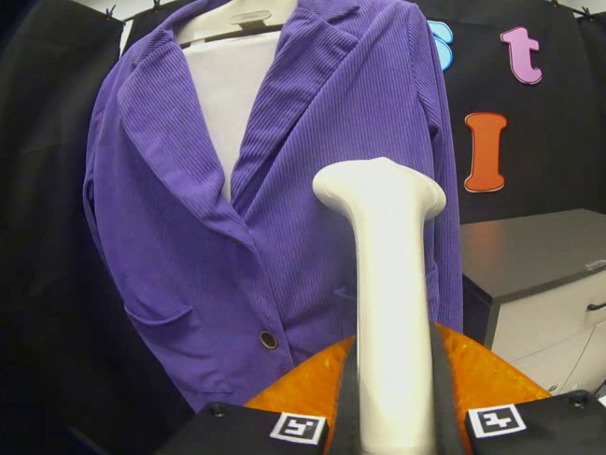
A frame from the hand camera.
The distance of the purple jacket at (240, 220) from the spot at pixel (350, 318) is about 6.2 inches.
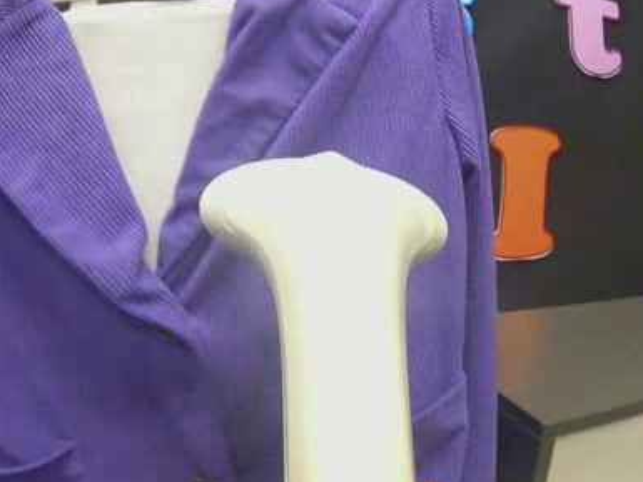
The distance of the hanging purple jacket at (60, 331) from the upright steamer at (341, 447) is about 10.3 inches.
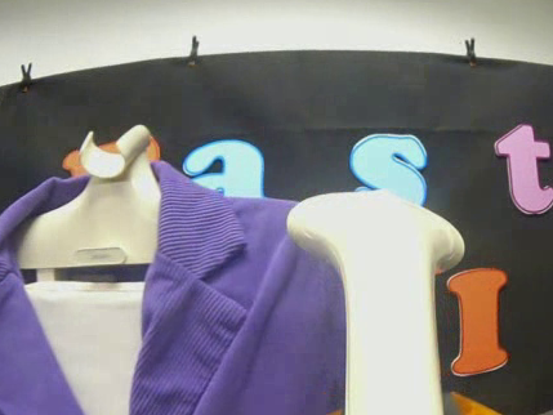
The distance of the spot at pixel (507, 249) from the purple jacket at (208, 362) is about 36.7 inches.
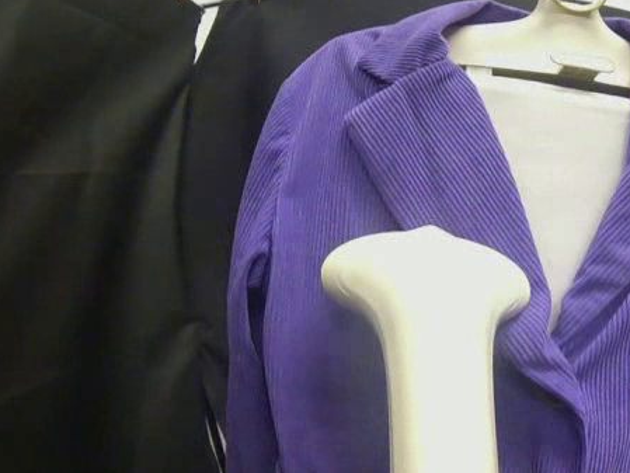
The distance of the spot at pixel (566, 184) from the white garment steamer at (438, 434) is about 9.3 inches.
